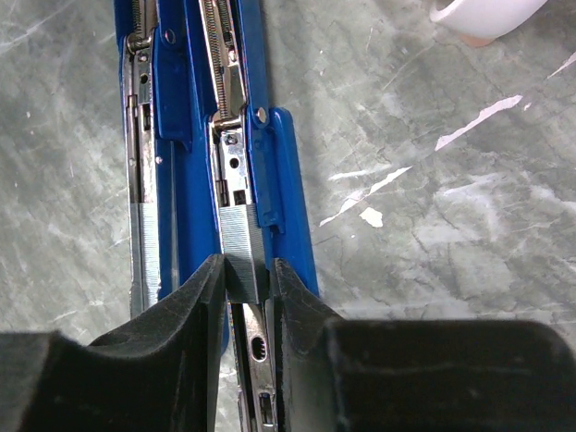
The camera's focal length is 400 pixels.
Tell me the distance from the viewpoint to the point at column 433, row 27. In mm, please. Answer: Estimated at 145 millimetres.
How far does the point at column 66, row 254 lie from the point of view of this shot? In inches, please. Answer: Approximately 8.9 inches.
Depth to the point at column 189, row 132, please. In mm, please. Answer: Estimated at 173 millimetres.
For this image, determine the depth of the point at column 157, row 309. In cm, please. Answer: That's 9.3 centimetres.
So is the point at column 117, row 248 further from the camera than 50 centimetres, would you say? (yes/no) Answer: No.
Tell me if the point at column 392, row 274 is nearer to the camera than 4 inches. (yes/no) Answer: No.
